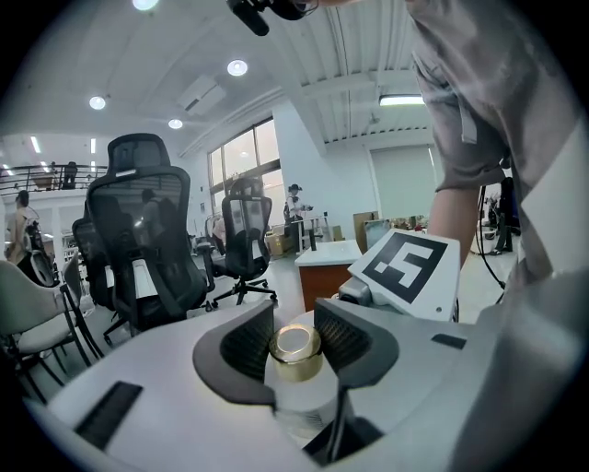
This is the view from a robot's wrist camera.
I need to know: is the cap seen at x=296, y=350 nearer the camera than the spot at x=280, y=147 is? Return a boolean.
true

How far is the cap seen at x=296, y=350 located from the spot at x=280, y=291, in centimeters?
150.7 cm

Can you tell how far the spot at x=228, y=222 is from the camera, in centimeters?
95.7 cm

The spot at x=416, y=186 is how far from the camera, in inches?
106.9 in

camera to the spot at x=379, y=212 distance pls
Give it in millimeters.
3032 mm

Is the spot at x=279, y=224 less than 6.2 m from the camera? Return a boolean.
true

